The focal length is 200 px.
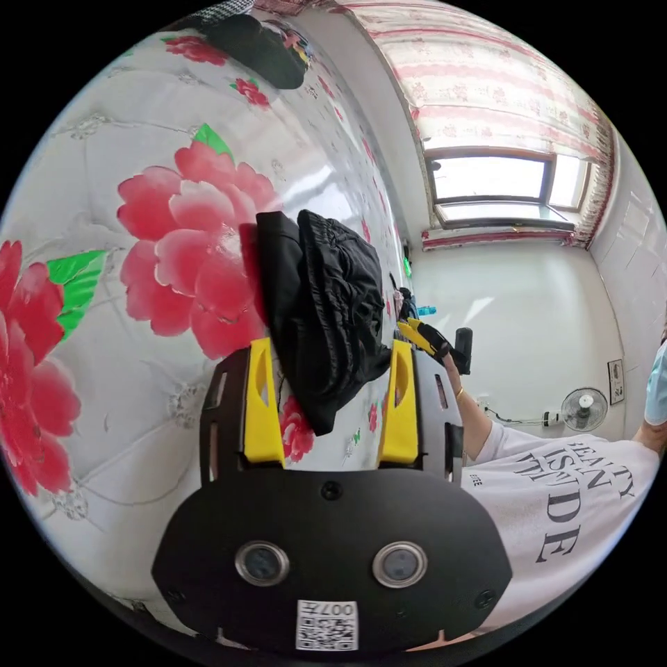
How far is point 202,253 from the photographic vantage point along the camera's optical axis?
10.4cm

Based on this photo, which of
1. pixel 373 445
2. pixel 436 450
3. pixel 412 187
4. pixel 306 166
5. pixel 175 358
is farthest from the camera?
pixel 412 187

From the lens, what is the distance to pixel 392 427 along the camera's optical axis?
6.9 cm

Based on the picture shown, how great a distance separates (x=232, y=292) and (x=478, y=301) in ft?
6.197

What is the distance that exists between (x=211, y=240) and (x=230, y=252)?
0.018 metres

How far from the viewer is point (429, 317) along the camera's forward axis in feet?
5.284

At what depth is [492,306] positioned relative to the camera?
53.47 inches

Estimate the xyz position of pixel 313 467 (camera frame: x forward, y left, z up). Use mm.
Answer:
(194, 24, -148)

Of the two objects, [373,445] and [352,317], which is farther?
[373,445]

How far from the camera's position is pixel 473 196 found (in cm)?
129.6

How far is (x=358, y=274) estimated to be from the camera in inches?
8.66

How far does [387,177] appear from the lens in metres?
1.150

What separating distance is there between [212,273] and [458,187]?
2188mm

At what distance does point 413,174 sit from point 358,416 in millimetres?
1678

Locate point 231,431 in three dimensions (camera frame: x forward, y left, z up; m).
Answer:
(0.066, 0.041, -0.037)

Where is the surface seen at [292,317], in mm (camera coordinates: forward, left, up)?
(168, 37, 19)

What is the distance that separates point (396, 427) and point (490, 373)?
66.98 inches

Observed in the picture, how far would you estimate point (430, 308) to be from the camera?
1421 mm

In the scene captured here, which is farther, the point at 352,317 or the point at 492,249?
the point at 492,249

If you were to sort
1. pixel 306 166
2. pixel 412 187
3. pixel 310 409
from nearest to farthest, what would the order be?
1. pixel 310 409
2. pixel 306 166
3. pixel 412 187

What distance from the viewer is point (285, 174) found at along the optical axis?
0.183 meters

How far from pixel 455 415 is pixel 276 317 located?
141 millimetres

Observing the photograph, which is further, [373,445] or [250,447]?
[373,445]
